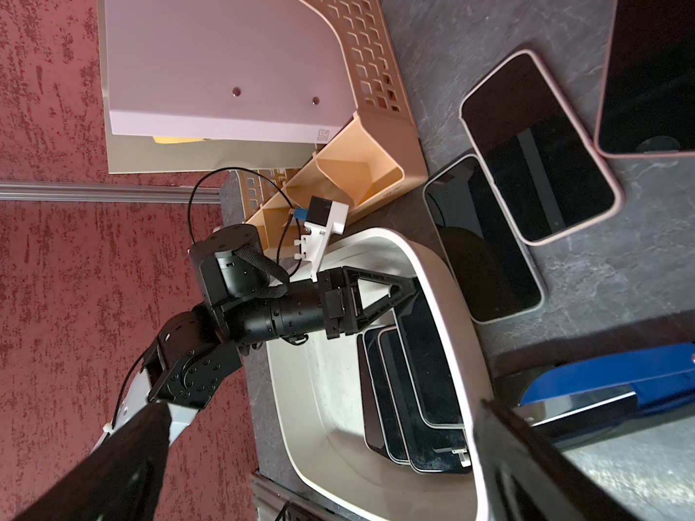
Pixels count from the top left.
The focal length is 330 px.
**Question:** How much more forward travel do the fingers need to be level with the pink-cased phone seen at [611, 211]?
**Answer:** About 162mm

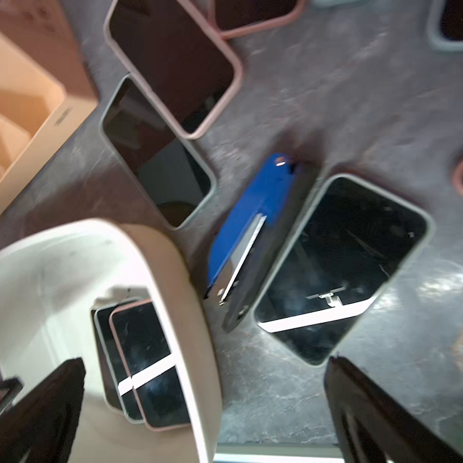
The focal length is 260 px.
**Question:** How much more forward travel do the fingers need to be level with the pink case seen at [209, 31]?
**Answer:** About 201mm

